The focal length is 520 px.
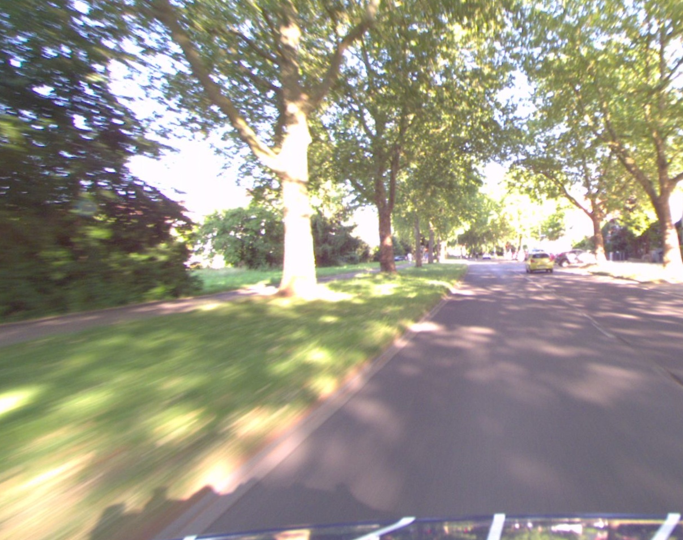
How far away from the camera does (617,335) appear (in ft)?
28.8

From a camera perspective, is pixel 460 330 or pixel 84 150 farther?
pixel 84 150

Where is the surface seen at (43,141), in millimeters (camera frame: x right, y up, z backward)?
(-7463, 3520, -17054)

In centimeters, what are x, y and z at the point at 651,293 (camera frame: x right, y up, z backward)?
(1053, -87, -1543)

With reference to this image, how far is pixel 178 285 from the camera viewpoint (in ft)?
68.5

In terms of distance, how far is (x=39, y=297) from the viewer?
1777cm

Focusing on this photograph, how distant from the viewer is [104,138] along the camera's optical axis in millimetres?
21835

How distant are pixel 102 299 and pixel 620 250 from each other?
2040 inches

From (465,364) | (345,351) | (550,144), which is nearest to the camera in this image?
(465,364)

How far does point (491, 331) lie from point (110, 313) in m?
10.7

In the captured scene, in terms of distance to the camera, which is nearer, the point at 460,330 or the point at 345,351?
the point at 345,351

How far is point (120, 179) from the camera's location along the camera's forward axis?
72.9 feet

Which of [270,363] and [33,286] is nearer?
[270,363]

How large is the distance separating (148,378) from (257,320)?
211 inches

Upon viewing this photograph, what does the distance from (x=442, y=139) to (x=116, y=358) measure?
2409 centimetres

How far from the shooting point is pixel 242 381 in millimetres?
6972

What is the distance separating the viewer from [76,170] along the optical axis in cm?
1966

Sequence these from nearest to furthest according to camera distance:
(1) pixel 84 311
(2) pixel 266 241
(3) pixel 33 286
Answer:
(1) pixel 84 311
(3) pixel 33 286
(2) pixel 266 241

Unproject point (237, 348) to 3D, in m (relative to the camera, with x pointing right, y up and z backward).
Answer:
(-1.45, -1.25, -9.18)

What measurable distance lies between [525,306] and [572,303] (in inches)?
56.7

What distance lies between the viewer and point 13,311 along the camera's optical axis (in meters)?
16.5

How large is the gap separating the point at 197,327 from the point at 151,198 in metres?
12.5

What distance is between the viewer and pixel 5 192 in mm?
19818
